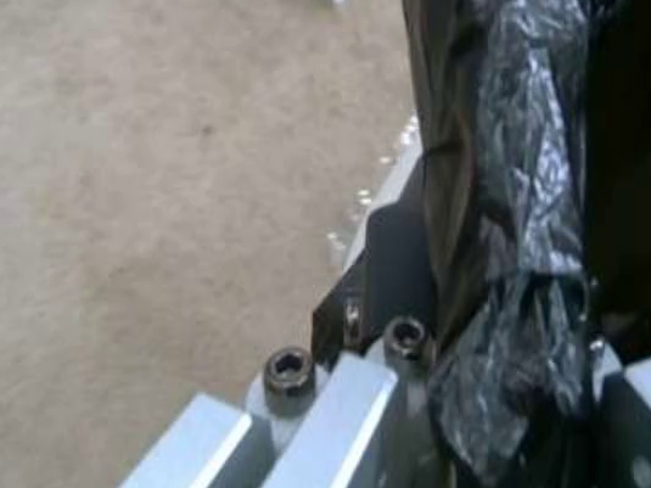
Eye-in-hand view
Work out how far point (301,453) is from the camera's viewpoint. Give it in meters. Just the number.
0.079
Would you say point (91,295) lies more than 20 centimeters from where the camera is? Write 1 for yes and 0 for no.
1
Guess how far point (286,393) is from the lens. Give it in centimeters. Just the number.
9.7
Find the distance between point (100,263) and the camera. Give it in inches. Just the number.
17.7
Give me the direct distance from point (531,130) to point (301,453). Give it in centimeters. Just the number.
5.0
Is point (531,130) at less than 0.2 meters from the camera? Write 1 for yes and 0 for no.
1
